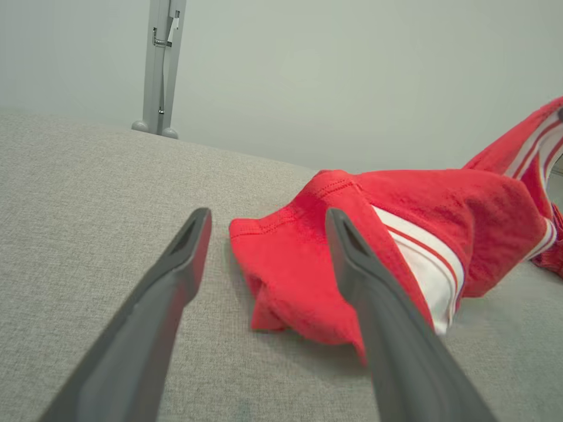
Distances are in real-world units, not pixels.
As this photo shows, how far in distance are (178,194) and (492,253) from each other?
276mm

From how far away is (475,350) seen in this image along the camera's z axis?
9.67 inches

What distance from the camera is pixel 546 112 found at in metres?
0.226

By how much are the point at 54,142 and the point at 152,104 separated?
35.7 centimetres

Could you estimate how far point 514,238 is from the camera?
0.770 ft

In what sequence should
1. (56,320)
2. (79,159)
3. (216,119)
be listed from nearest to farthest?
(56,320)
(79,159)
(216,119)

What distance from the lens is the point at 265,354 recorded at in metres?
0.184

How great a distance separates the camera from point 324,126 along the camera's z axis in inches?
27.27

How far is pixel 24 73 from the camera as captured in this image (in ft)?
1.713

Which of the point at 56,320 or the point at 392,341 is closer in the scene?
the point at 392,341

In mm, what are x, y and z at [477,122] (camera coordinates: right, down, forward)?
(476, -217, 722)

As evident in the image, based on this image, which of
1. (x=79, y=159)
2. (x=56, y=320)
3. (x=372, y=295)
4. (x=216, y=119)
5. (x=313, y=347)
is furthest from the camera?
(x=216, y=119)

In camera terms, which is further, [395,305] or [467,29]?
[467,29]

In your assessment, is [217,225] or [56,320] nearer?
[56,320]

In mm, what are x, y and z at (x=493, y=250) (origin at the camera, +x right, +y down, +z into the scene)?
(168, 31, 240)

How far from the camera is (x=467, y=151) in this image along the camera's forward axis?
0.770 metres

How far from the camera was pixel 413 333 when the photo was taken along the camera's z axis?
6.5cm

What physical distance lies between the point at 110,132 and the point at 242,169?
0.175 m

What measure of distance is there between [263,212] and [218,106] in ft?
1.430

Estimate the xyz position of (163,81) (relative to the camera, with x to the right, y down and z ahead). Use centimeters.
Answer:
(-25.1, -27.9, 58.8)

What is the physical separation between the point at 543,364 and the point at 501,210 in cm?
15.8

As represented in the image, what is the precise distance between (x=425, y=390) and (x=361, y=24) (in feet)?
2.193

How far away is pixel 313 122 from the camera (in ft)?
2.239
